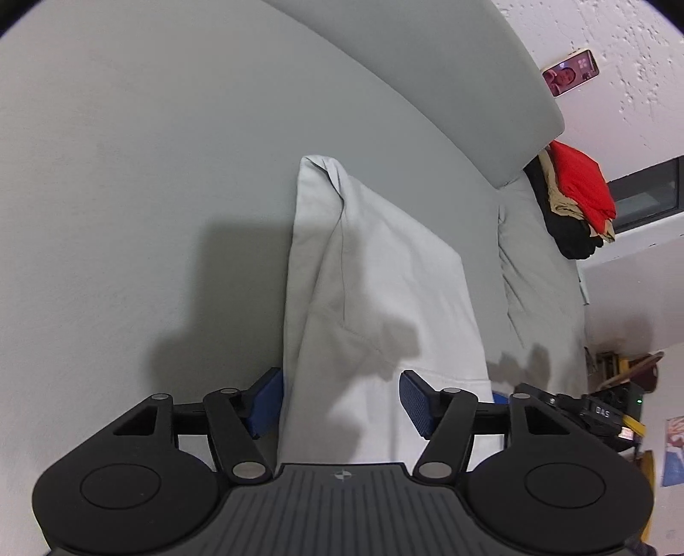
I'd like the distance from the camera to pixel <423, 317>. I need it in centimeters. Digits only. 22.6
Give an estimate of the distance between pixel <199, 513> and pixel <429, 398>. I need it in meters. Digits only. 0.082
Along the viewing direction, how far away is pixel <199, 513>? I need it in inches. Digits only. 1.7
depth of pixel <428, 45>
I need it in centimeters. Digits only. 35.7
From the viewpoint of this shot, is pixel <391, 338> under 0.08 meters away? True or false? False.
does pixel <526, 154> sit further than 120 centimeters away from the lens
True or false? False.
